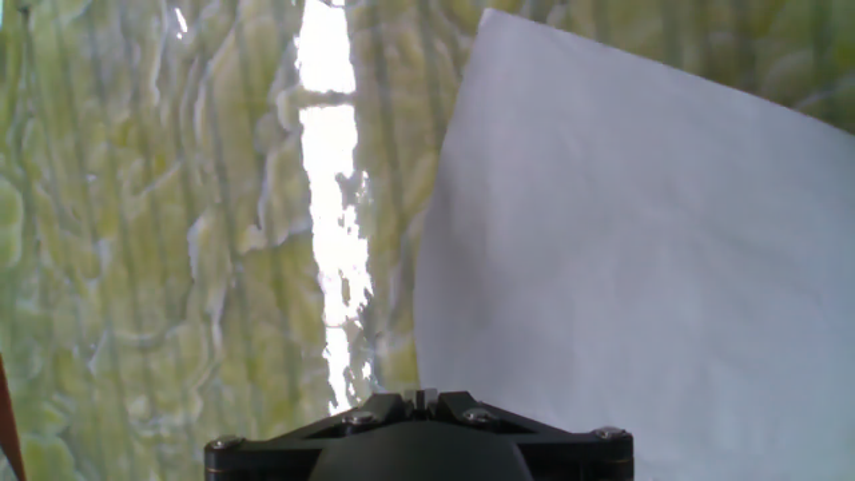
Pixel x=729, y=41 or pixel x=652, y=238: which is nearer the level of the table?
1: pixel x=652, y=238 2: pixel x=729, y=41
2
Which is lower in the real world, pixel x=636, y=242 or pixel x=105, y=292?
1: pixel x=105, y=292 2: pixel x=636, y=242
1
